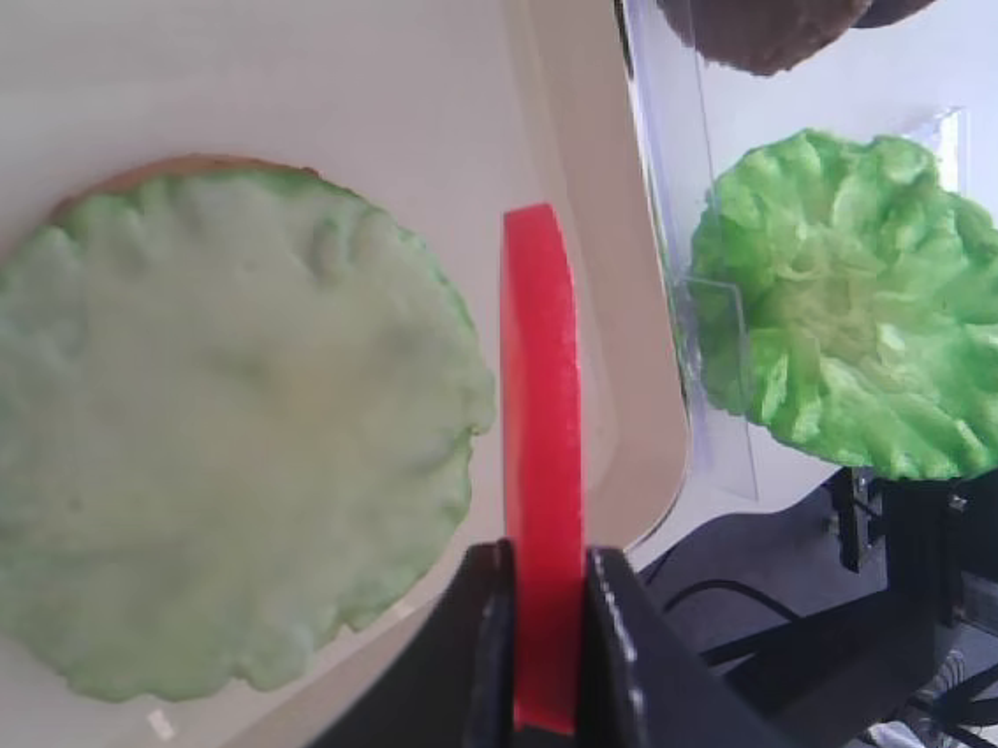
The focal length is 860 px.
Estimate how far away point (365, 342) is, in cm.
19.4
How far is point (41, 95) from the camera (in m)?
0.166
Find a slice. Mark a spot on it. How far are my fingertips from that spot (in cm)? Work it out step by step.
Where the fingertips would meet: pixel (547, 583), depth ≈ 12.1 cm
Slice: pixel (234, 391), depth ≈ 17.9 cm
Forward = object depth - fingertip depth = 17.9 - 12.1 = 5.8 cm
Right of the fingertips ≈ -6.4 cm
Down from the fingertips ≈ -2.6 cm
Distance = √(forward² + right² + down²) = √(5.8² + (-6.4)² + (-2.6)²) = 9.0 cm
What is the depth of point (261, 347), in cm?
18.0
